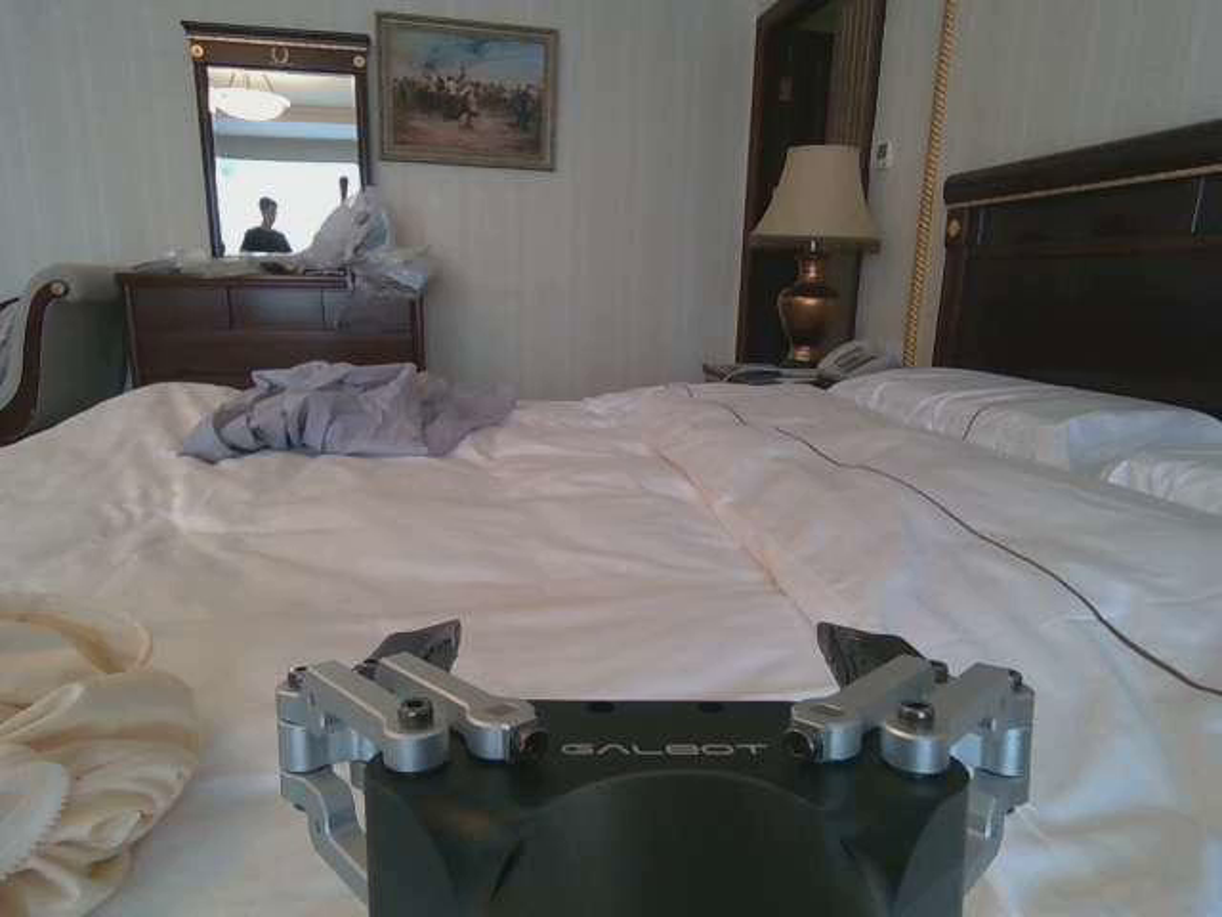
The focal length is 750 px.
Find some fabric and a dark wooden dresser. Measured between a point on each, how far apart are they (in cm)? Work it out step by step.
Fabric: pixel (316, 409), depth ≈ 117.8 cm
Dark wooden dresser: pixel (201, 329), depth ≈ 298.0 cm
Difference in the image plane ≈ 124.0 cm
Depth difference = 298.0 − 117.8 = 180.2 cm
Distance = √(difference in the image plane² + depth difference²) = √(124.0² + 180.2²) = 218.7 cm
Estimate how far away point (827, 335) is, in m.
2.583
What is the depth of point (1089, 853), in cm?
35.9
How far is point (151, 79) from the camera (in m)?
3.154
